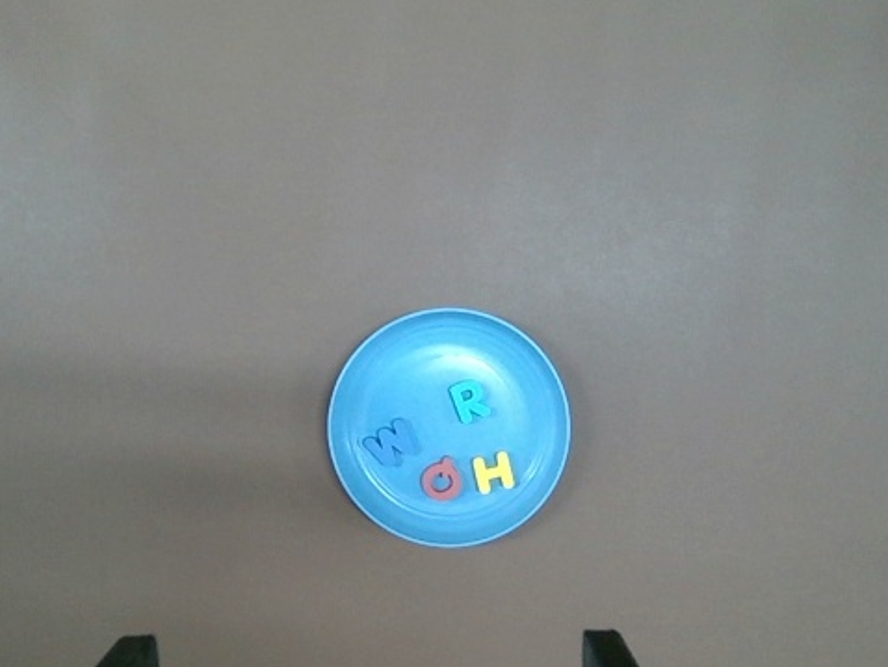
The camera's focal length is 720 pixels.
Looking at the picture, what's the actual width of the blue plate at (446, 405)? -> 19.8 centimeters.
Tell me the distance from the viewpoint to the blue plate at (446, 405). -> 60.5 centimeters.
